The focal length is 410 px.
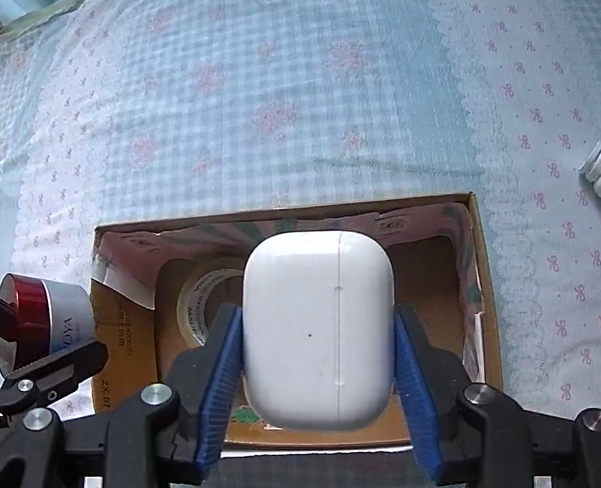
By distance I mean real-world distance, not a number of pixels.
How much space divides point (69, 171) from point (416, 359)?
0.54 m

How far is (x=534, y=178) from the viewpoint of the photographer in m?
0.34

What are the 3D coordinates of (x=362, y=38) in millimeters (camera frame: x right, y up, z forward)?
(70, 232, 418)

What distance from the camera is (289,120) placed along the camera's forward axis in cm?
41.6

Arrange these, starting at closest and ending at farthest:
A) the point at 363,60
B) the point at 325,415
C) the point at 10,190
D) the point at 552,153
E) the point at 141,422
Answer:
1. the point at 141,422
2. the point at 325,415
3. the point at 552,153
4. the point at 363,60
5. the point at 10,190

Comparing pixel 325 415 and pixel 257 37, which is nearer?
pixel 325 415

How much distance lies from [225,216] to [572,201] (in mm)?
319

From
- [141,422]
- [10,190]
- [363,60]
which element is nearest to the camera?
[141,422]

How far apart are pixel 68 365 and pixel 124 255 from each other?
8.21 inches

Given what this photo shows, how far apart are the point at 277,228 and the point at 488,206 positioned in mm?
196

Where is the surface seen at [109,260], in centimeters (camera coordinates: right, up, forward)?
(-17.1, -1.7, 33.9)

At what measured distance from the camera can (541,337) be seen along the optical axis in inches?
12.41

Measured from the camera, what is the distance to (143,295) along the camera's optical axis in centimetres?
37.4

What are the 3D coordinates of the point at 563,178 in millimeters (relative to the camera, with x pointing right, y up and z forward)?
(256, 60, 335)

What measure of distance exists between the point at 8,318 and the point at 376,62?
0.41 m

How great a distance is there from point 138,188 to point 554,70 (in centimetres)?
49.2

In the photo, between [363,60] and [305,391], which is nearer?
[305,391]

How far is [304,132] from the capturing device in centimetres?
40.9

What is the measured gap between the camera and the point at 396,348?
9.2cm

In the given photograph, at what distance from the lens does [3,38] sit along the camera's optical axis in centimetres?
63.8

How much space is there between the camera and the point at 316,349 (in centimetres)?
9.2

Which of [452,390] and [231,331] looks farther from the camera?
[231,331]

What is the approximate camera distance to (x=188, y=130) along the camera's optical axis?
1.463 ft
